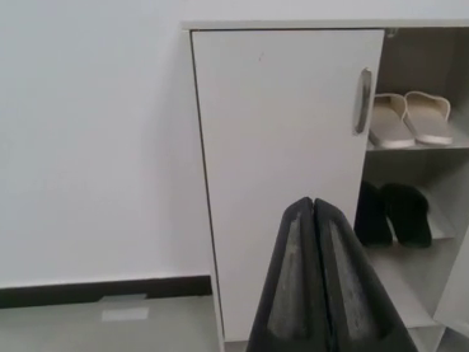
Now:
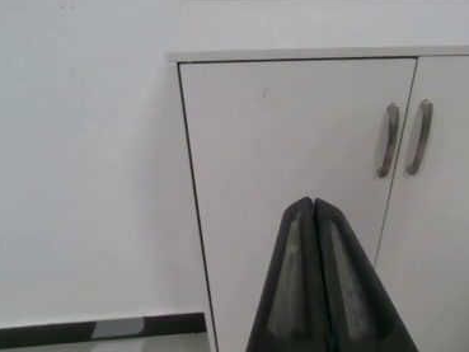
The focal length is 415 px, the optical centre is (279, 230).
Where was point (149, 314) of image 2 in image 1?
[157, 276]
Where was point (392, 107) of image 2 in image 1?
[365, 71]
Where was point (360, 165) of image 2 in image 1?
[340, 123]
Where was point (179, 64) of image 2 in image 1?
[192, 31]
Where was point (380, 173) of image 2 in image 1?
[358, 129]
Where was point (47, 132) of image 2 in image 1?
[73, 102]
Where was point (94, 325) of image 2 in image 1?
[107, 286]
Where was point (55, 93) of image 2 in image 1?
[81, 67]
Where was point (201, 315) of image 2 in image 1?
[207, 278]
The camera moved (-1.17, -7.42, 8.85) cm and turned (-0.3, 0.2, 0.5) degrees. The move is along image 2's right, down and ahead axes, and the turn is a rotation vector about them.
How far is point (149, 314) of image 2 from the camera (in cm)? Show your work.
Match in image 1: (157, 276)
Lens distortion: small
With the camera's turn undone = (157, 276) rotated by (0.3, -0.2, -0.5) degrees = (156, 275)
Disparity in y = 275 − 314 = -39 px
Pixels from centre = 275 − 230 = 45 px
Depth = (focal length × move down − pixels from centre × move ahead) ÷ disparity = (415 × (-7.42) − 45 × 8.85) ÷ (-39) = (-3079.3 − 398.25) ÷ (-39) = -3477.55 ÷ (-39) = 89.2 cm
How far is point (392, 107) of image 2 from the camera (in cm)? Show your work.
Match in image 1: (365, 71)
Lens distortion: small
With the camera's turn undone = (365, 71) rotated by (0.3, -0.2, -0.5) degrees = (362, 68)
Disparity in y = 68 − 107 = -39 px
Pixels from centre = 68 − 230 = -162 px
Depth = (focal length × move down − pixels from centre × move ahead) ÷ disparity = (415 × (-7.42) − (-162) × 8.85) ÷ (-39) = (-3079.3 − (-1433.7)) ÷ (-39) = -1645.6 ÷ (-39) = 42.2 cm
